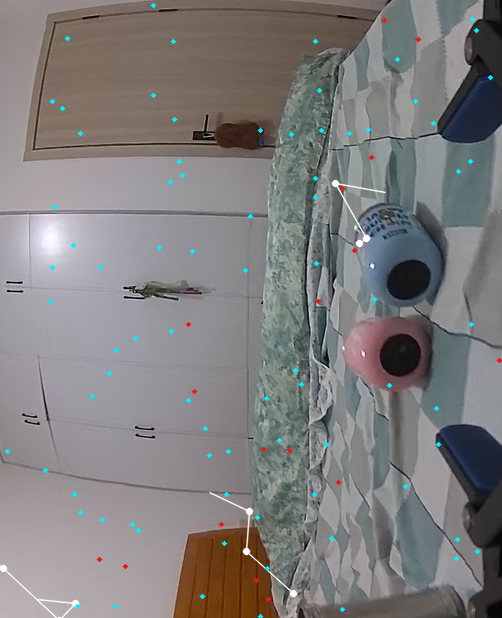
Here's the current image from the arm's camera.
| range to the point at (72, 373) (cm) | 257 |
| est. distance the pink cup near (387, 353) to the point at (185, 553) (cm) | 217 |
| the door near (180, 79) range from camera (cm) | 215 |
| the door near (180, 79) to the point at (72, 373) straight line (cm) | 185 |
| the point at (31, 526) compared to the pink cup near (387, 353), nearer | pink cup near (387, 353) |
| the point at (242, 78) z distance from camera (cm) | 213 |
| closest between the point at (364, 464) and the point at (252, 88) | point at (364, 464) |
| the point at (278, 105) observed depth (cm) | 216 |
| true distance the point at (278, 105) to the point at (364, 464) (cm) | 199 |
